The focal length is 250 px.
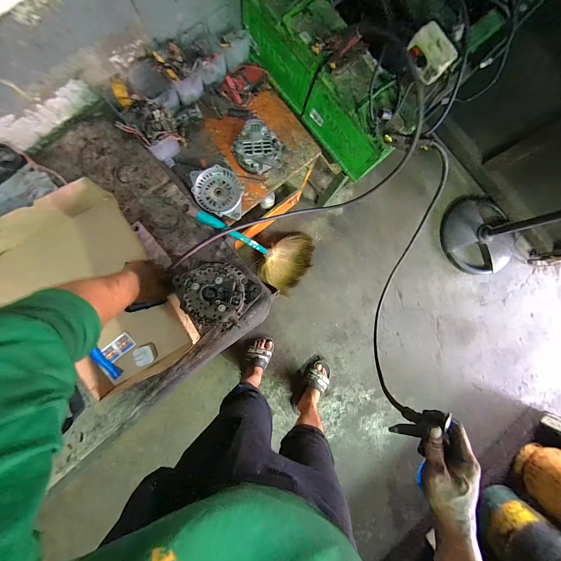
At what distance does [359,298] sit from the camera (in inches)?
51.58

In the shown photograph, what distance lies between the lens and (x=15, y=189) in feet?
2.142

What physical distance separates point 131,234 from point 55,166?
0.330 m

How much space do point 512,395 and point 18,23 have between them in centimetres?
227.1

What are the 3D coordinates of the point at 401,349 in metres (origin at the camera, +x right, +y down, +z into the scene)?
(0.630, 0.359, 1.294)

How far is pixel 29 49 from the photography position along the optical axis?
1.737ft

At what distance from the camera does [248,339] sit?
1.239 metres

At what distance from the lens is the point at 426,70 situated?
58.7cm

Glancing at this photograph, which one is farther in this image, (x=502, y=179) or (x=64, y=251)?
(x=502, y=179)

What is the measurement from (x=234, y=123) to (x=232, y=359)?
1.003 metres

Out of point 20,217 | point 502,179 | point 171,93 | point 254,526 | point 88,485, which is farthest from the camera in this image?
point 502,179

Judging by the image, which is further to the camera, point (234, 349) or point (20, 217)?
point (234, 349)

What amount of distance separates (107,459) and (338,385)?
3.736 ft

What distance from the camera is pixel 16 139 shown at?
64.1 centimetres

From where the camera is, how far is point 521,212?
4.040 feet

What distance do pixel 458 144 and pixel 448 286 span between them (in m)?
0.765

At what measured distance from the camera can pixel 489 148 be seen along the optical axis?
48.45 inches

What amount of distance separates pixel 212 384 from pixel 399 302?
3.420ft

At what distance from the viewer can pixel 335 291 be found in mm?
1302

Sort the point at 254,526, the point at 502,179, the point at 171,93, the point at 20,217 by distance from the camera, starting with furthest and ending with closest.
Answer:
the point at 502,179, the point at 171,93, the point at 20,217, the point at 254,526

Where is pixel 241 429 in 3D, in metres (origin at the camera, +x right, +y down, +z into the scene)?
(-0.082, 0.314, 0.524)

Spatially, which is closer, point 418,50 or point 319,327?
point 418,50

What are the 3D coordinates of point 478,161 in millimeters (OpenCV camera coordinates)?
(1028, -618, 1297)
